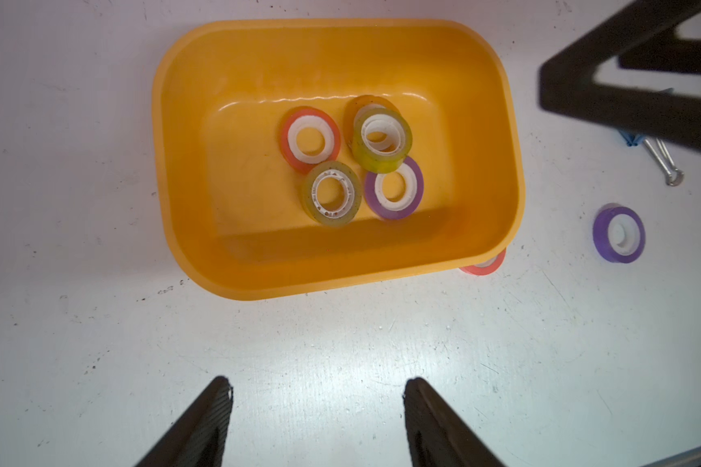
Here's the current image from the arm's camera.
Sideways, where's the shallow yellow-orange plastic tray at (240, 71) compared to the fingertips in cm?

left 6

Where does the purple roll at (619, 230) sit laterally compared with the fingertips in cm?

right 31

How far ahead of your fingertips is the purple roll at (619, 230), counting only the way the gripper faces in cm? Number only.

19

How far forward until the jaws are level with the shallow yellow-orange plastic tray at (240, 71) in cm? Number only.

18

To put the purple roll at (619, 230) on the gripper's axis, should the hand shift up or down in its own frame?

down

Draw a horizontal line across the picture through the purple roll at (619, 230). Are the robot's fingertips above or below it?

below

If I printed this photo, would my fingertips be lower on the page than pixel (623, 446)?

no

